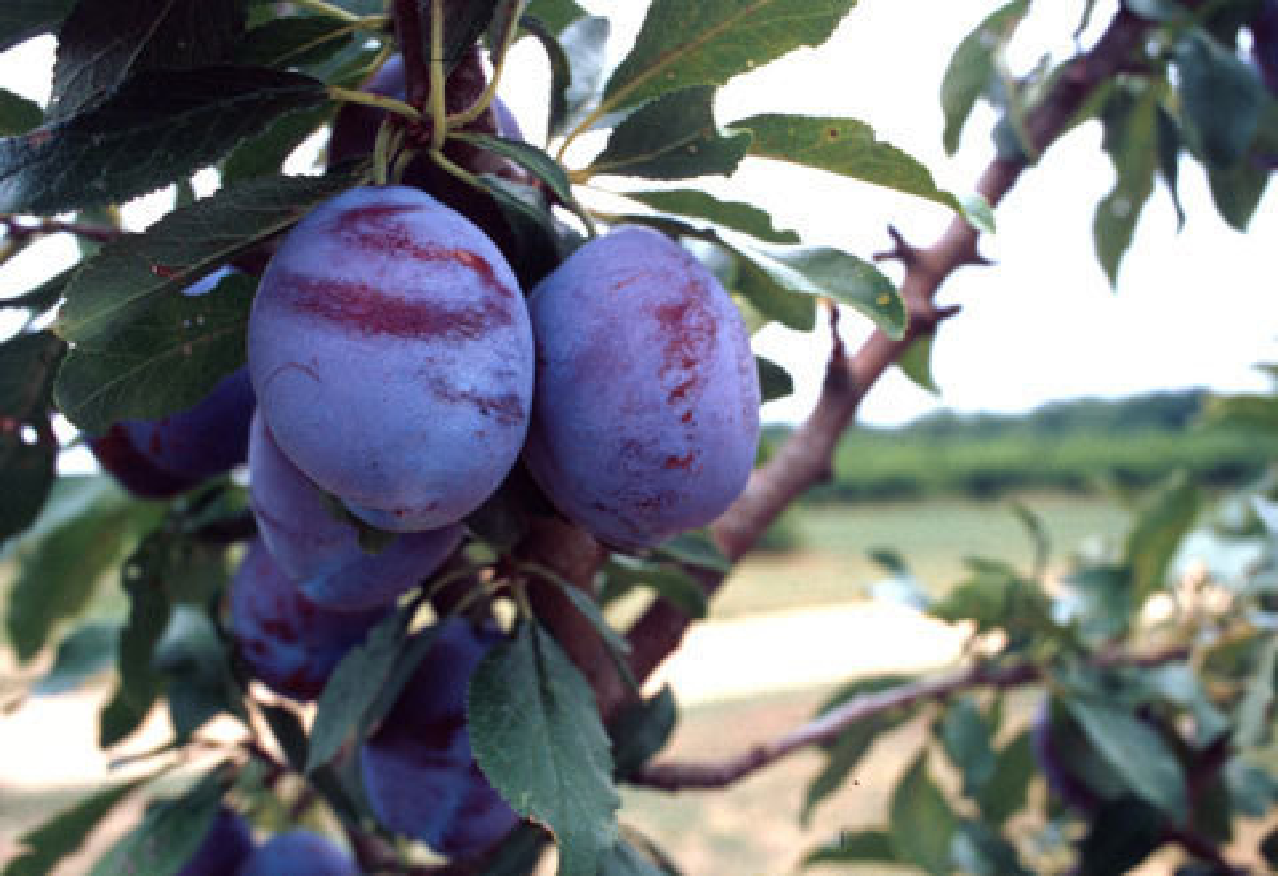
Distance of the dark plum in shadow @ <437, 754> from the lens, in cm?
approximately 37.4 centimetres
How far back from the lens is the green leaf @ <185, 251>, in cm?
approximately 28.7 centimetres
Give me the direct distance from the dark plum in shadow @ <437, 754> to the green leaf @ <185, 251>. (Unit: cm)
approximately 13.6 centimetres
